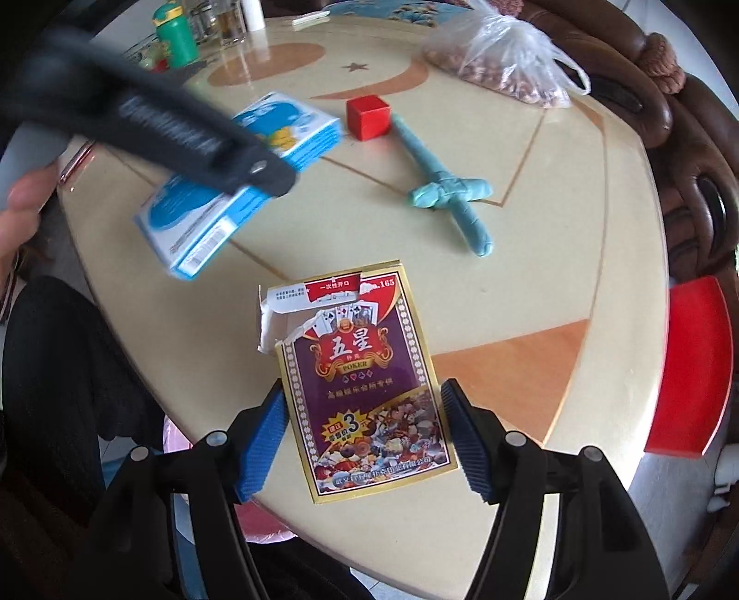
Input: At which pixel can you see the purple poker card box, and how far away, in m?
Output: 363,383, 0.103 m
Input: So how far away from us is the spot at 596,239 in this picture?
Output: 0.182 m
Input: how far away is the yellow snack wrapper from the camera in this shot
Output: not in frame
